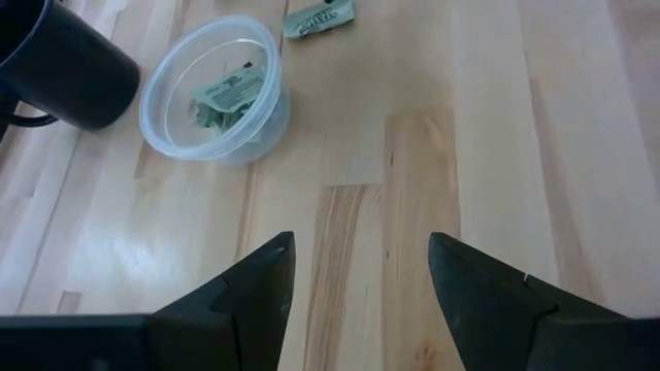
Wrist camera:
Operator: State whether the fingertips appear to the right or left of the black cup at (69, 73) in the image.
Robot: Right.
Operator: When the black cup at (69, 73) is moved to the Truvia packet at (320, 17), is the motion up or down in the image?
Robot: Up.
Operator: Which way, left or right, should the black cup at (69, 73) be dragged across the image to reach the Truvia packet at (320, 17)?
Robot: Right.
